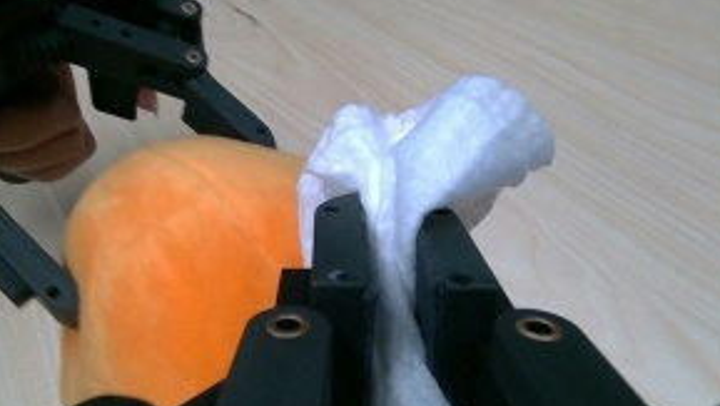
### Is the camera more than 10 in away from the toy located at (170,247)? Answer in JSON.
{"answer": false}

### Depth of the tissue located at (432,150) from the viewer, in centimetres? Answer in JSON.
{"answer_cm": 9.8}

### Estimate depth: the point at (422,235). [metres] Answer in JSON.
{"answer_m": 0.091}

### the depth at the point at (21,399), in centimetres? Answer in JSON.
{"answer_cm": 21.5}

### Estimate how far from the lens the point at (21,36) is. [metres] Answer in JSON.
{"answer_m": 0.170}

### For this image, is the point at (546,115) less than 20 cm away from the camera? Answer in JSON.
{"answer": false}

